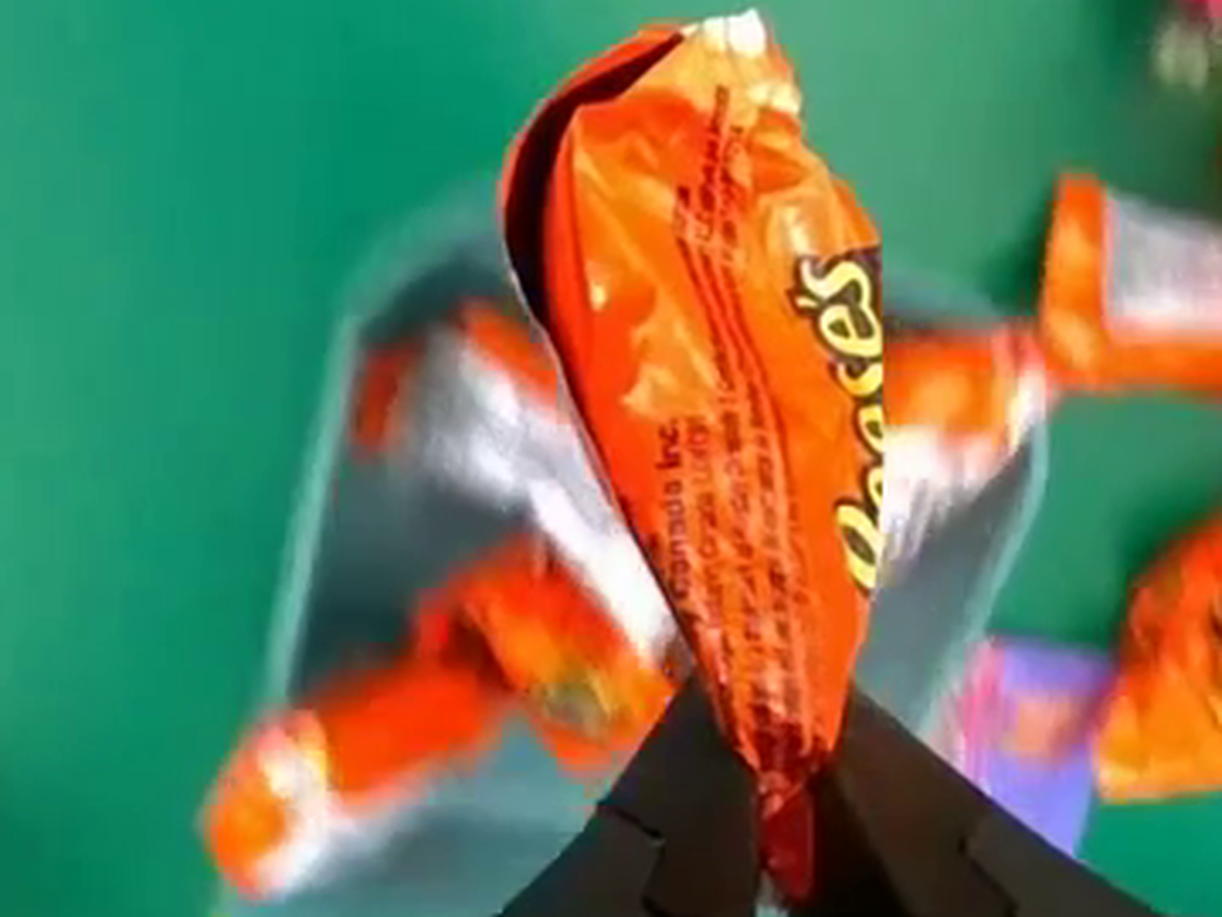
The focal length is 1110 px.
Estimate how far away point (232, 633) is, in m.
0.217
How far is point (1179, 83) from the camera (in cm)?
20.5
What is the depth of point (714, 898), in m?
0.063
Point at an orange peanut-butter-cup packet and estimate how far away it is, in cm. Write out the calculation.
Location: (734, 412)
Edge pixels: (618, 506), (883, 393)
Span in pixels = √((883 - 618)² + (506 - 393)²) = 288 px
Actual span ≈ 2.1 cm
Distance = focal length × actual span / span in pixels = 1110 × 2.1 / 288 = 8.1 cm
